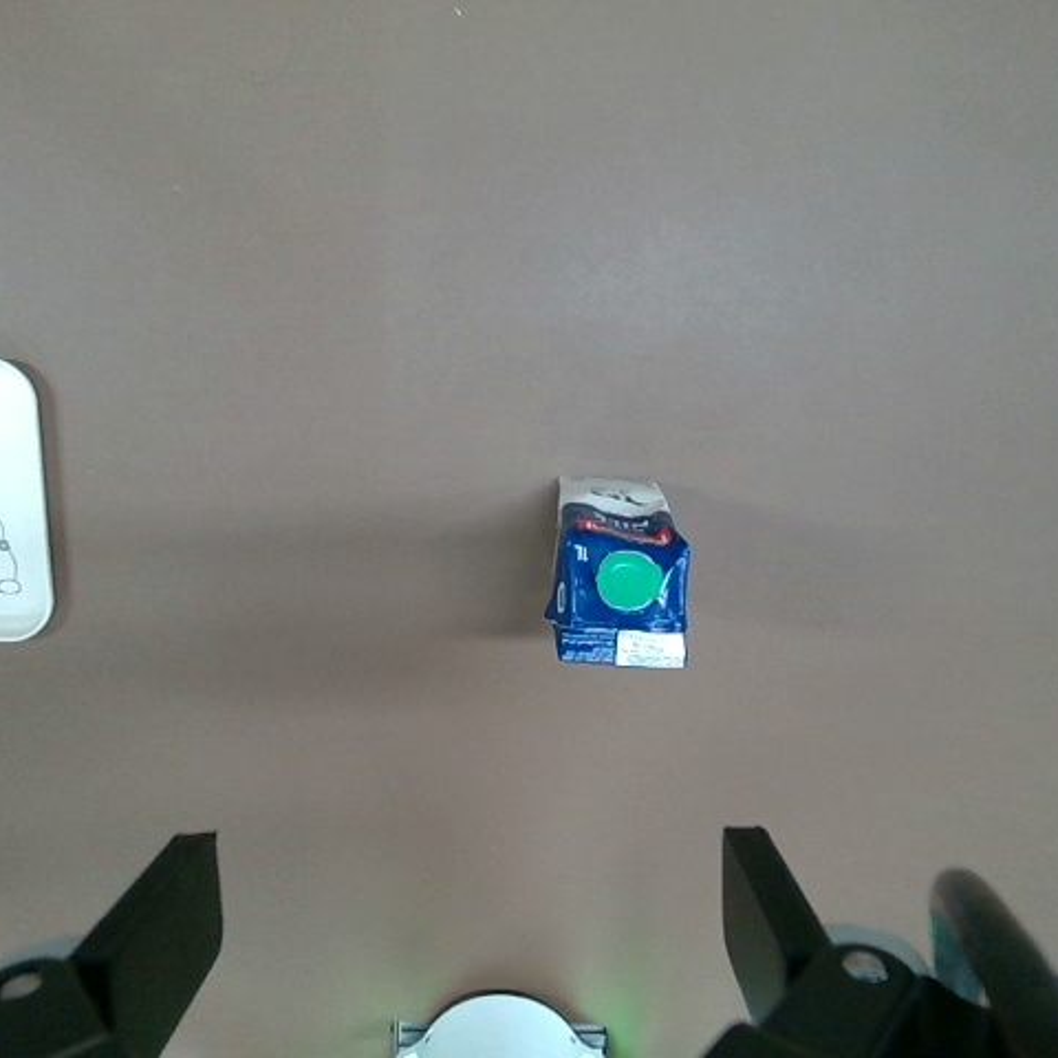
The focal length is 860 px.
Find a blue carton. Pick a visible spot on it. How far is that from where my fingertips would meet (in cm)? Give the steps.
Where the fingertips would meet: pixel (471, 843), depth: about 16.4 cm
Blue carton: pixel (618, 611), depth: about 46.8 cm
Ahead = object depth - fingertip depth = 46.8 - 16.4 = 30.4 cm
Right of the fingertips: about 6.0 cm
Down from the fingertips: about -1.6 cm
Total distance = sqrt(ahead^2 + right^2 + down^2) = sqrt(30.4^2 + 6.0^2 + (-1.6)^2) = 31.0 cm
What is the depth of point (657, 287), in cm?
63.4
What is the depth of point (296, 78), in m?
0.608
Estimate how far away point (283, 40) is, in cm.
60.3
